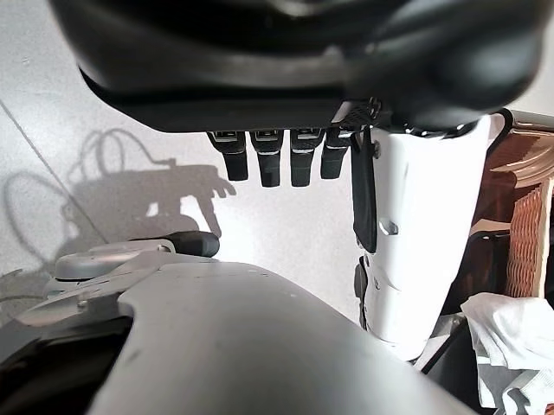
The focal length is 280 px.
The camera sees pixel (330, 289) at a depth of 637 mm.
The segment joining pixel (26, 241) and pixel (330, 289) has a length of 597 mm.
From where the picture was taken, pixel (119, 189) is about 542 mm away.
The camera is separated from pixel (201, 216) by 576 mm.
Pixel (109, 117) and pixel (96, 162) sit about 92 mm from each other.
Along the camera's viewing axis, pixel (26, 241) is 508 mm out.
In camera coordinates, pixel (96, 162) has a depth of 534 mm.
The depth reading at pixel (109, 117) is 542 mm.
